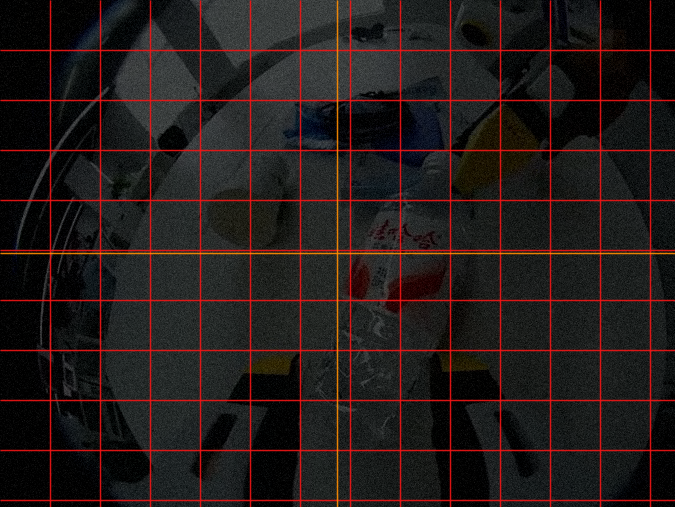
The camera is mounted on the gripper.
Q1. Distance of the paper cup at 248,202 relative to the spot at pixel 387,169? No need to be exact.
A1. 12 cm

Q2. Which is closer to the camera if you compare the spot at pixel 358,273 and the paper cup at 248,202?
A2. the spot at pixel 358,273

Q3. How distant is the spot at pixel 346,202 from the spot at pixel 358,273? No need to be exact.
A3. 9 cm

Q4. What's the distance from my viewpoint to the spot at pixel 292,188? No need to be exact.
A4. 23 cm

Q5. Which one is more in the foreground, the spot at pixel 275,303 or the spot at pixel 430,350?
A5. the spot at pixel 430,350

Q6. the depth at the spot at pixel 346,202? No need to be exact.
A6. 17 cm

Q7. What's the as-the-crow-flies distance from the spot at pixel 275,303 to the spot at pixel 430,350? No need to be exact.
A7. 13 cm

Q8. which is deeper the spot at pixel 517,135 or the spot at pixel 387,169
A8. the spot at pixel 387,169

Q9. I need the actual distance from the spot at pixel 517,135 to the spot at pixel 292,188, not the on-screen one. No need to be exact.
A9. 21 cm

